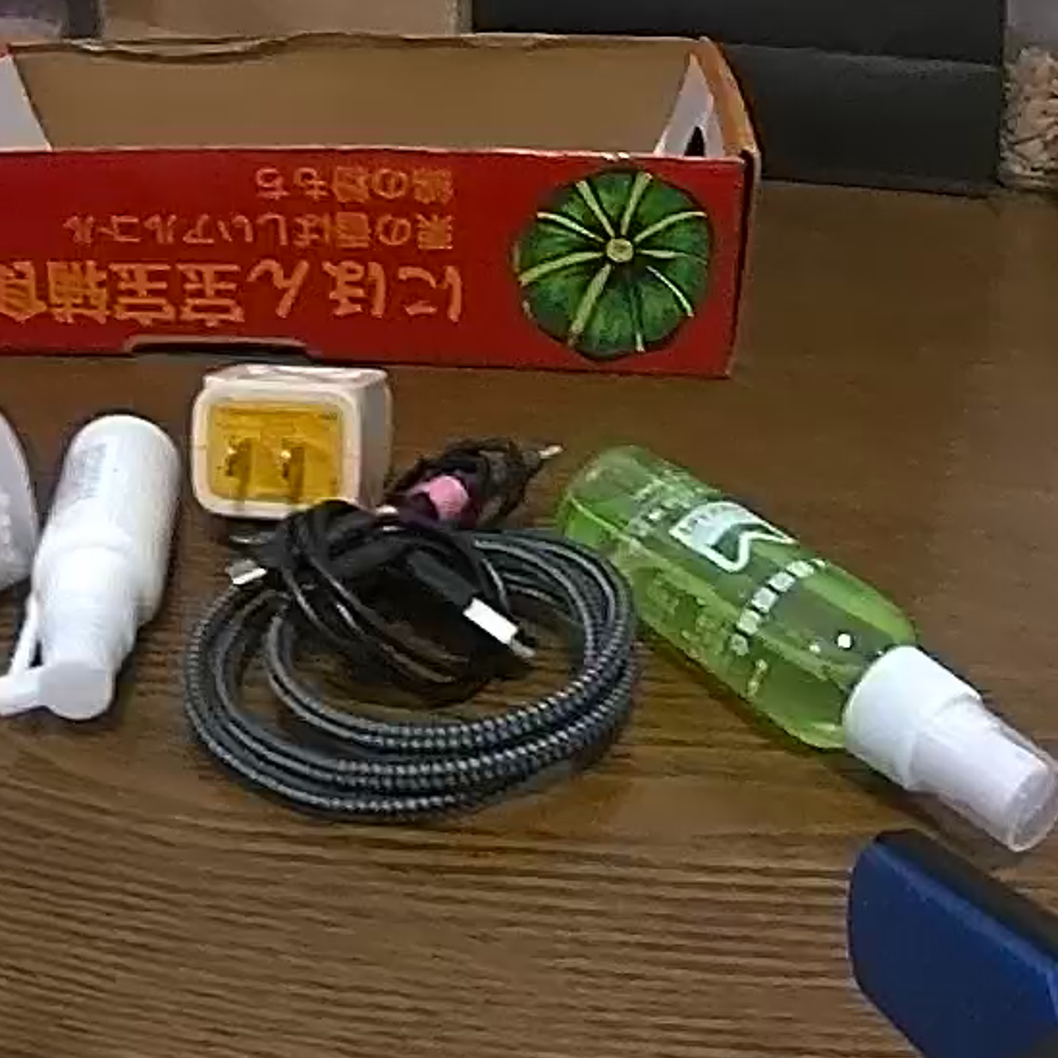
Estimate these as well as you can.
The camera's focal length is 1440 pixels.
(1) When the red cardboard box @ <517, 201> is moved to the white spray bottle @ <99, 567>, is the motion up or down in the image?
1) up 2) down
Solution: 2) down
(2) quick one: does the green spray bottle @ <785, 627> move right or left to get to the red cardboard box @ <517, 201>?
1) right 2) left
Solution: 2) left
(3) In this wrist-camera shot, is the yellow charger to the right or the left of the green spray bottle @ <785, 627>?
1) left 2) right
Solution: 1) left
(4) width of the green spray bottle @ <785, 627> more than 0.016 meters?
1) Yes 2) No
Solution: 1) Yes
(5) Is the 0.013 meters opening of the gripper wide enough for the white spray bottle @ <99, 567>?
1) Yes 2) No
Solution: 2) No
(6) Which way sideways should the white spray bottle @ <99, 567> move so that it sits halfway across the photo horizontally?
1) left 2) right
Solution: 2) right
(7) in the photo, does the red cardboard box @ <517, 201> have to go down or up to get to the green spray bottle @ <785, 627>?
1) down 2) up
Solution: 1) down
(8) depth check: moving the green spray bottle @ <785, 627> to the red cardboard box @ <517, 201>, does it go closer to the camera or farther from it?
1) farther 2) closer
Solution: 1) farther
